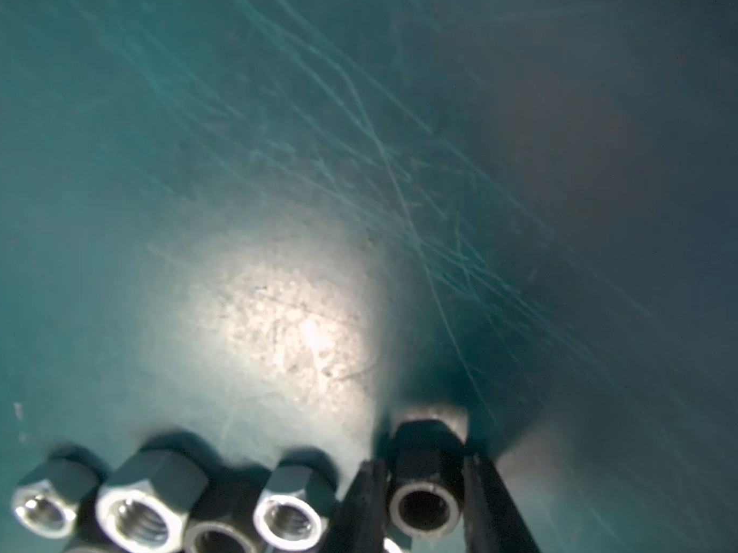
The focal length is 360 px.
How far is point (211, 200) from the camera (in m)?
0.080
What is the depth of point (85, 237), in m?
0.085
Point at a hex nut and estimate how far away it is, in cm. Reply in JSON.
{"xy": [147, 497], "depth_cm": 9.4}
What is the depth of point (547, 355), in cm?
8.3
